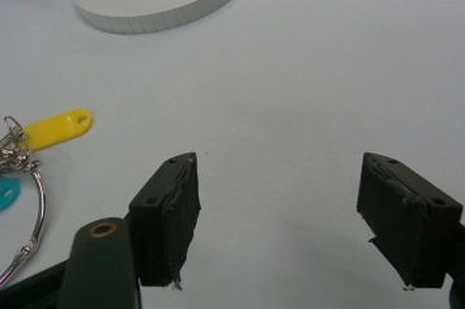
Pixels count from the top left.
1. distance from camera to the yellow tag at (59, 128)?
18.7 centimeters
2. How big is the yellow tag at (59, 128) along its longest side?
4.3 centimeters
